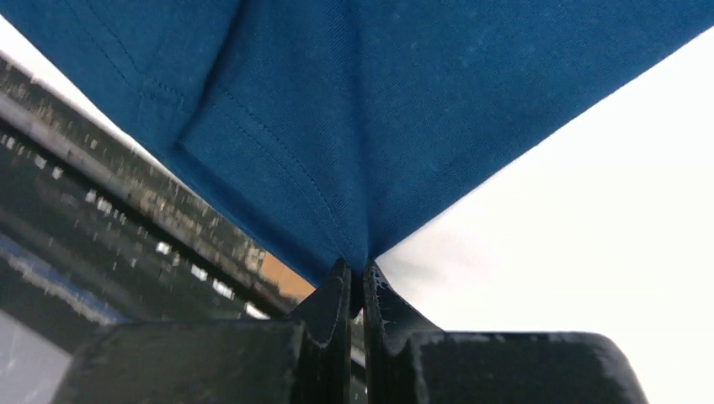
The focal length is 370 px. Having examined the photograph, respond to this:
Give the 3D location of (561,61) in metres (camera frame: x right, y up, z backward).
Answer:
(0.061, 0.045, -0.112)

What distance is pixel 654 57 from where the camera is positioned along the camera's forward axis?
0.353ft

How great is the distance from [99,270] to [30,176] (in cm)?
5.4

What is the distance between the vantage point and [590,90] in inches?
4.47

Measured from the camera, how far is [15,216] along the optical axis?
180 mm

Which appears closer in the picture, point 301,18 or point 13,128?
point 301,18

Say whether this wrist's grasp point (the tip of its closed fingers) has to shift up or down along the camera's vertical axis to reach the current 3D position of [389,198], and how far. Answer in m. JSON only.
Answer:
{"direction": "up", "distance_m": 0.029}

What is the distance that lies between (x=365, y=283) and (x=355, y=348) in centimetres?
2.6

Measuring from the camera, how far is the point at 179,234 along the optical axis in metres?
0.170

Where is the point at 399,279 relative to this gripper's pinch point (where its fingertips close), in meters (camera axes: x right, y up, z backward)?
(0.017, -0.005, -0.007)

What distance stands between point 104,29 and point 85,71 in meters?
0.018

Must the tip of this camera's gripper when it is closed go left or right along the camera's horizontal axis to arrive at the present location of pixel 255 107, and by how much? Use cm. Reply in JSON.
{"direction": "left", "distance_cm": 3.8}

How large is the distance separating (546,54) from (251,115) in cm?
10.1

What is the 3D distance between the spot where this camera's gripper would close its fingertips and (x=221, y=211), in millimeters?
62

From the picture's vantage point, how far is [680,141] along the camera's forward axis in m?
0.115

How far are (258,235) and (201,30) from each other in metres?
0.076

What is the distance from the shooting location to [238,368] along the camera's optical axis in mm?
31

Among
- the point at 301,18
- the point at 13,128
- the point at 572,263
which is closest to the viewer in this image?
the point at 301,18

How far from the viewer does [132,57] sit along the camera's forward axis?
12.3cm

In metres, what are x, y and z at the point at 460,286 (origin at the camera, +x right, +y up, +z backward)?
(0.040, -0.033, -0.151)

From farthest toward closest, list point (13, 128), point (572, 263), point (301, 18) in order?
point (13, 128)
point (572, 263)
point (301, 18)

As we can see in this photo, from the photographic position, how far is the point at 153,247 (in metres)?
0.174

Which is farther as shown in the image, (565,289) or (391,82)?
(565,289)

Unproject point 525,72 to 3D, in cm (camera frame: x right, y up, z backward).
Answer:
(5.1, 4.2, -11.5)

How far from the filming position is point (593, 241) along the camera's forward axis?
133mm

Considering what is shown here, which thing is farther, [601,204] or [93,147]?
[93,147]

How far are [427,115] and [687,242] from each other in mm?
103
